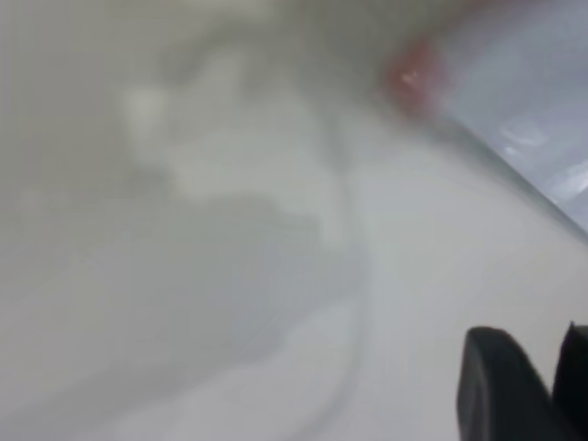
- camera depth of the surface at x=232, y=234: 0.206 meters
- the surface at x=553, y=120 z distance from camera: 0.247 meters
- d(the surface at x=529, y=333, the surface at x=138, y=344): 0.173 meters
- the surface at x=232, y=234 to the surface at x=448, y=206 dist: 0.088 meters
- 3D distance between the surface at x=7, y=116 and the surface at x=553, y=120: 0.199 meters
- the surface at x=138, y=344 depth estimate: 0.202 meters
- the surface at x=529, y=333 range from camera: 0.272 meters
